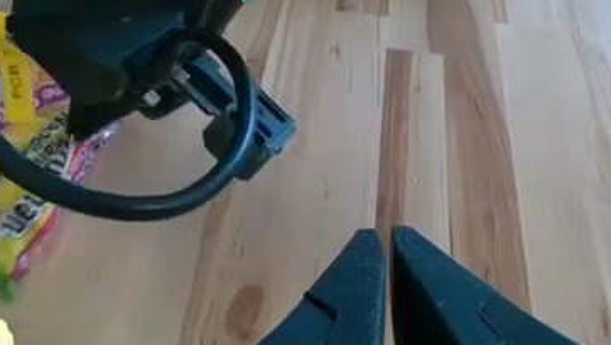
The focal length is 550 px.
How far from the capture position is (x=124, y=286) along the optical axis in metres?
0.30

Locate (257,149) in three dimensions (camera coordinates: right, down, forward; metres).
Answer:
(-0.024, -0.012, 0.275)

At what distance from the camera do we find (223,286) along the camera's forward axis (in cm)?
29.9

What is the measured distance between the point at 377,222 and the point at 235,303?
0.09m

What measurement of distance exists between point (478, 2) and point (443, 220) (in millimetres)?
227

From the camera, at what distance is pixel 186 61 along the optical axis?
0.27m

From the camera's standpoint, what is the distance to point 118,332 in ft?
0.93

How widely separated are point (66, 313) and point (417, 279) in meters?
0.26

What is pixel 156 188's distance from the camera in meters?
0.34

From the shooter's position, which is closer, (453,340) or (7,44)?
(453,340)

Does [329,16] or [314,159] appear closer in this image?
[314,159]

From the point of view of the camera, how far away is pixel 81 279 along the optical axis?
300 mm

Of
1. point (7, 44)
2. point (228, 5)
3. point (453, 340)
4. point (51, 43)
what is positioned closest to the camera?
point (453, 340)

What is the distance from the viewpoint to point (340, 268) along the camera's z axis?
0.08 meters

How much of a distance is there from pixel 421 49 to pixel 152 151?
21.3cm

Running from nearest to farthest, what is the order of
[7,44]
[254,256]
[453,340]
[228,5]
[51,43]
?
[453,340]
[51,43]
[228,5]
[254,256]
[7,44]

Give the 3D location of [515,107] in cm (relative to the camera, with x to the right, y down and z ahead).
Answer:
(15.1, -4.7, 38.2)

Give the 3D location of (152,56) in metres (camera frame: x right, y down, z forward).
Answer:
(-0.063, -0.048, 0.229)

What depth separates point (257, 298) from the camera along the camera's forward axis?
0.968ft

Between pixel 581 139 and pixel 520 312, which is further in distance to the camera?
pixel 581 139

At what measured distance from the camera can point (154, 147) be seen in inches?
13.95

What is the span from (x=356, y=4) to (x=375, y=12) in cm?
1.9

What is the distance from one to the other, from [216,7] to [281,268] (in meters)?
0.14
